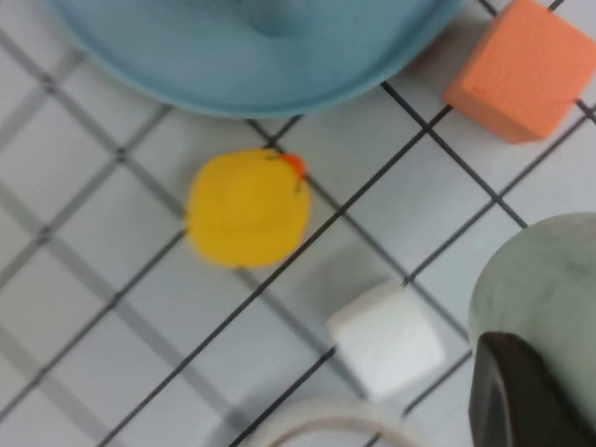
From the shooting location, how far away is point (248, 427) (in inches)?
10.65

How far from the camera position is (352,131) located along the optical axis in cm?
25.9

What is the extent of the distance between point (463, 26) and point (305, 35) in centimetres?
6.5

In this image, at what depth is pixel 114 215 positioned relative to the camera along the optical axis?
27.0 cm

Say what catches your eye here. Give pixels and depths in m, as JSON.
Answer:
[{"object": "yellow duck", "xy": [247, 207], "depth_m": 0.239}]

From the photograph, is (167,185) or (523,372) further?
(167,185)

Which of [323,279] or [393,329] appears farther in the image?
[323,279]

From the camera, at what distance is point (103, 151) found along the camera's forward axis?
0.880 ft

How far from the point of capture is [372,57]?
0.247 m

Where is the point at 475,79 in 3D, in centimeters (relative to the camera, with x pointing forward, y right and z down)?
(21.4, 6.2, -5.0)

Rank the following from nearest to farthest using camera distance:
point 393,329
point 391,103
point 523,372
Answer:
point 523,372 < point 393,329 < point 391,103

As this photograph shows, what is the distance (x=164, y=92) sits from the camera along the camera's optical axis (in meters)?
0.253

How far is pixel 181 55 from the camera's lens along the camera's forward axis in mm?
256

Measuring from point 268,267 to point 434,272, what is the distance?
71mm

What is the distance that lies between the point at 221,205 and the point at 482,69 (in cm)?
10.9

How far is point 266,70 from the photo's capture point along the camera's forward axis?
252mm

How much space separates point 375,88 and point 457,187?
0.177ft

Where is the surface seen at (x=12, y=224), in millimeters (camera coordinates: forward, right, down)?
(274, -127, 0)
